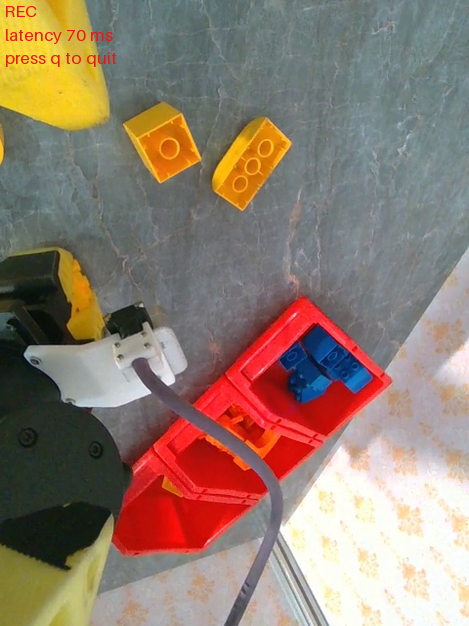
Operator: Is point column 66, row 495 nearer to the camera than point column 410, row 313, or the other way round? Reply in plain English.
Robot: Point column 66, row 495 is in front.
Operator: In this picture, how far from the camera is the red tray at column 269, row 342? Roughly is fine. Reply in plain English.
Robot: About 40 centimetres from the camera.
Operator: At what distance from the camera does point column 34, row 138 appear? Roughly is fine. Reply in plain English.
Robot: About 24 centimetres.
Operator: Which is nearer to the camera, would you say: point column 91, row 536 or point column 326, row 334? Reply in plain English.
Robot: The closer one is point column 91, row 536.
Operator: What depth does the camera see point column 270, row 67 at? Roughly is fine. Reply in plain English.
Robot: It's 28 centimetres away.
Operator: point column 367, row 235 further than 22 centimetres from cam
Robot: yep
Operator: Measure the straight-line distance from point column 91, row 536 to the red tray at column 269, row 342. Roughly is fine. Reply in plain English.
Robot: My estimate is 34 centimetres.
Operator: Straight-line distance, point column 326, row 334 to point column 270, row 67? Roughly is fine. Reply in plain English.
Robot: About 28 centimetres, straight-line.
